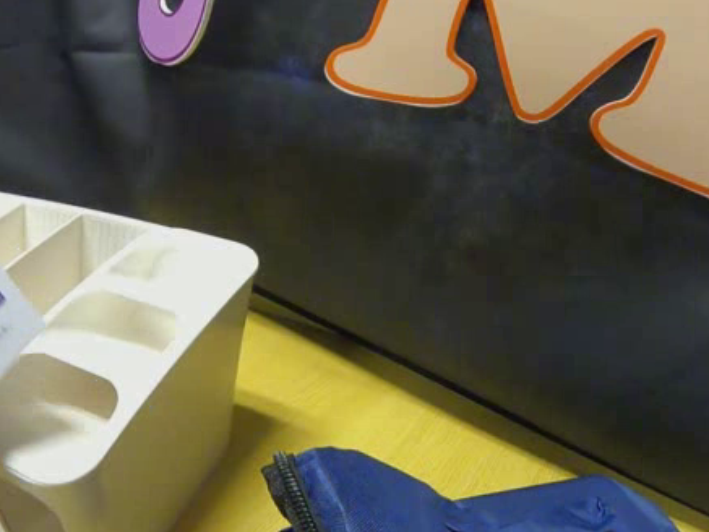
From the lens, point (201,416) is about 35.0 centimeters away.
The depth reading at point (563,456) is 49.3 centimeters.
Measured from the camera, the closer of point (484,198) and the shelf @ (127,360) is the shelf @ (127,360).
